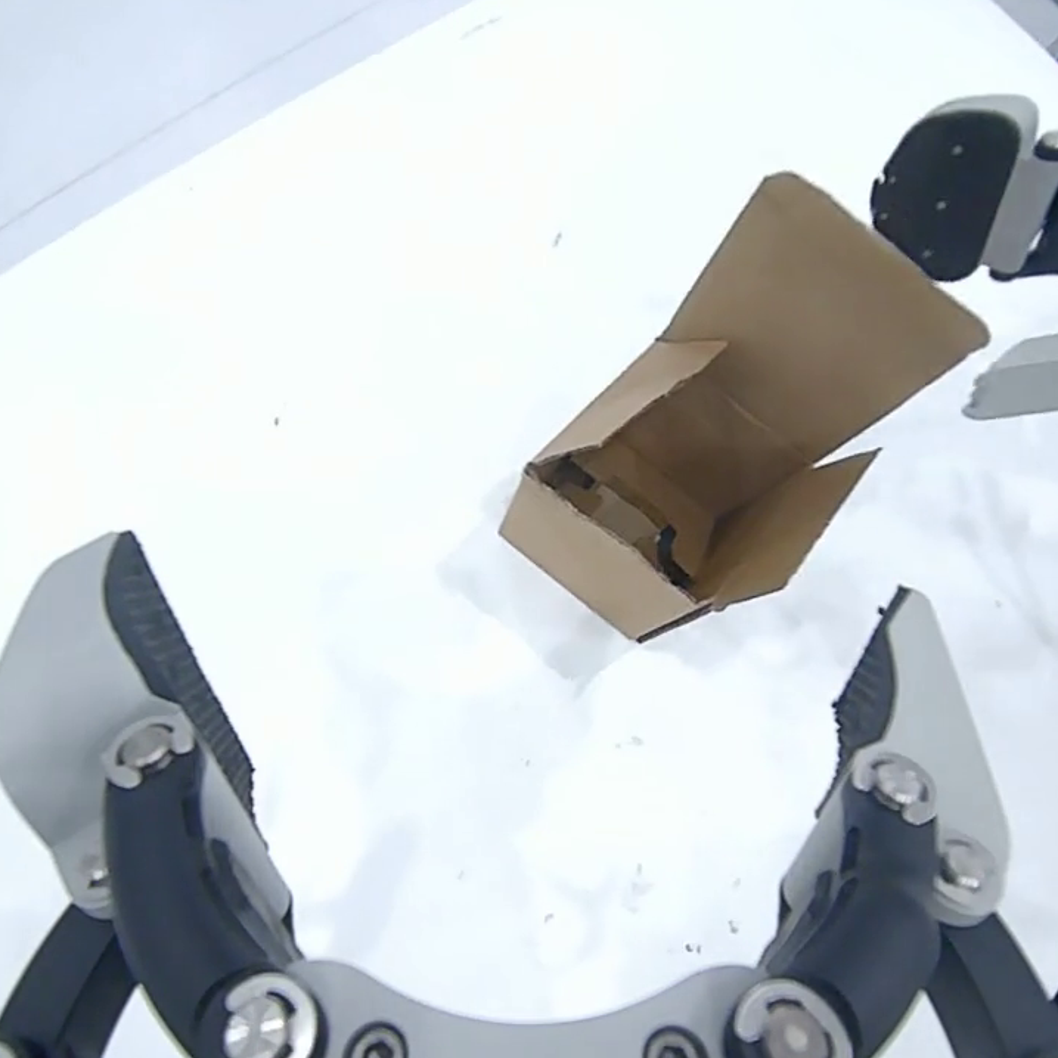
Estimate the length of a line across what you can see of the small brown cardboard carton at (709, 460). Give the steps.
True size ~ 17.7 cm
Opposite edges: (589, 606), (889, 245)
Size in pixels = sqrt((889 - 589)**2 + (606 - 245)**2) = 469 px
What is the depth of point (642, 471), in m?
0.345
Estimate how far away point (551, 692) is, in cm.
31.7
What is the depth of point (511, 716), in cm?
31.1
